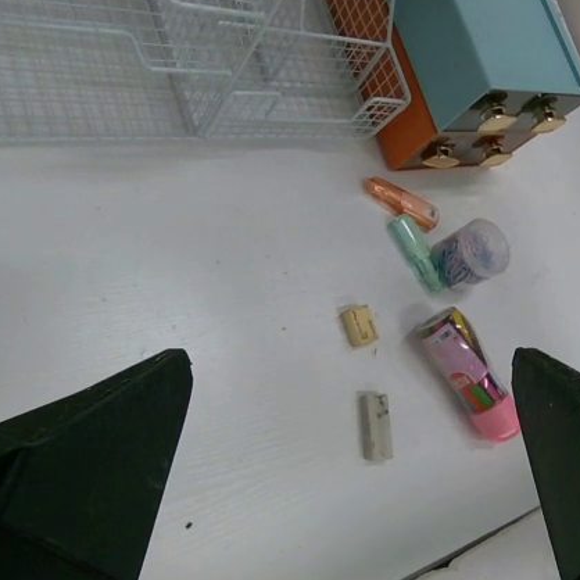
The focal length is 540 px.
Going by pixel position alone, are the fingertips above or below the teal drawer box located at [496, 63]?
Below.
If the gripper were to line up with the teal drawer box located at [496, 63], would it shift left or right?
Right.
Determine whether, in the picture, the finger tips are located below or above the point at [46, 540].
Above.
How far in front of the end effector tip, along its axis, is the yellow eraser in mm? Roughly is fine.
201 mm.
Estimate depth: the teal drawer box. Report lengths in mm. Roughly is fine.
461 mm.
